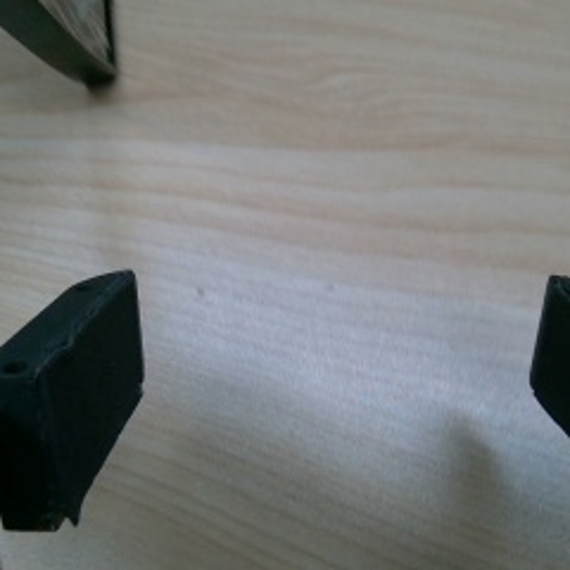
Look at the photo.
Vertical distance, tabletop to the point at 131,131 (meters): 0.00
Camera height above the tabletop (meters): 0.12
